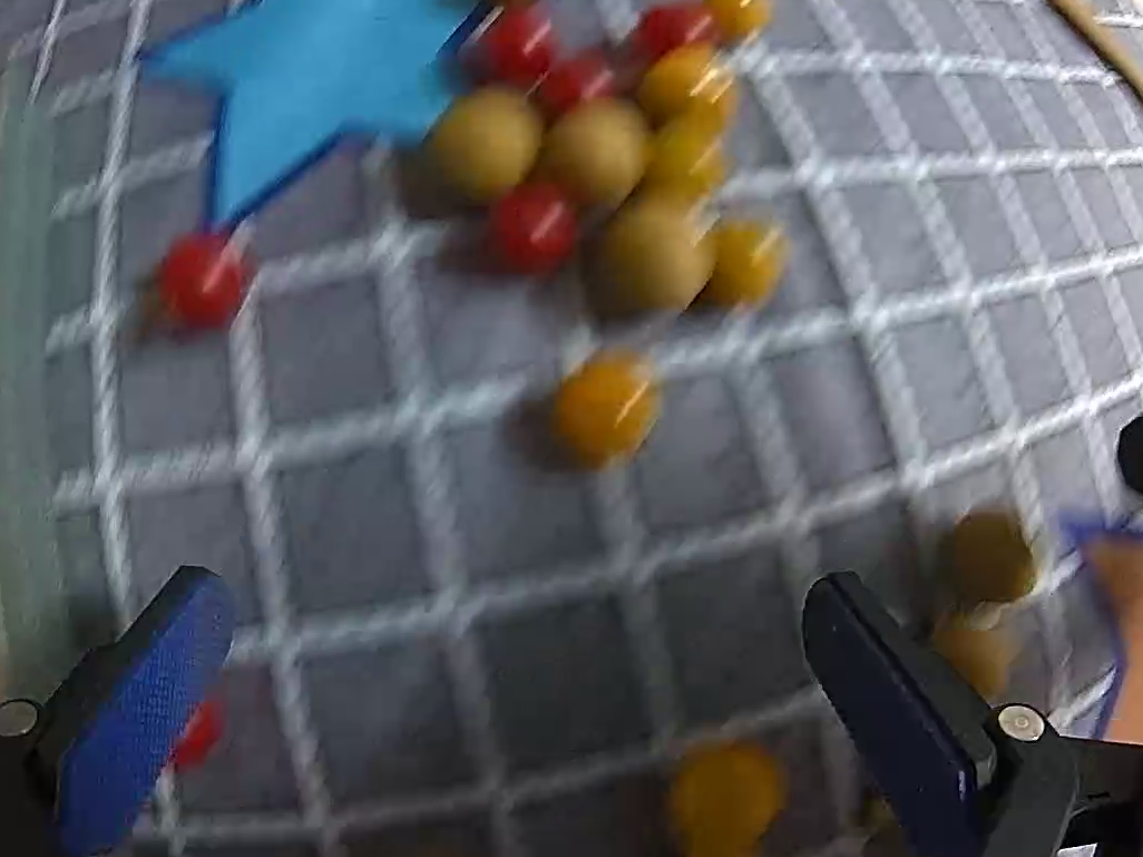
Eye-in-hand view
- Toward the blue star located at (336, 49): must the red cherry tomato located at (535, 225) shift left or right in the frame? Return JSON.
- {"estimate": "left"}
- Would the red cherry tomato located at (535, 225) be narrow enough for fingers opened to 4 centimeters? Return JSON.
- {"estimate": true}
